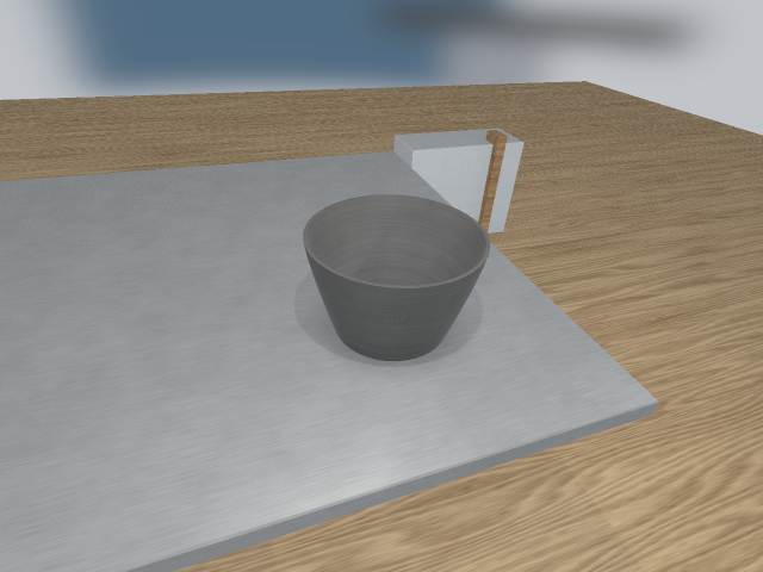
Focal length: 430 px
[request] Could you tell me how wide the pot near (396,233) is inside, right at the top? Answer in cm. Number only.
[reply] 22.6
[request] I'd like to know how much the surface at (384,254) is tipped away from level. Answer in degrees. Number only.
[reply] 75
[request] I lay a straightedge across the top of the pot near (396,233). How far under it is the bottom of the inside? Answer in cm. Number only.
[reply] 14.2
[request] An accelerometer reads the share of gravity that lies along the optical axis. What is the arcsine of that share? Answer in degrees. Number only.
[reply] 36
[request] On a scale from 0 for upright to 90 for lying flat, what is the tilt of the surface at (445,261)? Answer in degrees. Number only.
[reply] 14
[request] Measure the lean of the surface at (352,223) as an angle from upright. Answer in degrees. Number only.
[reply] 12
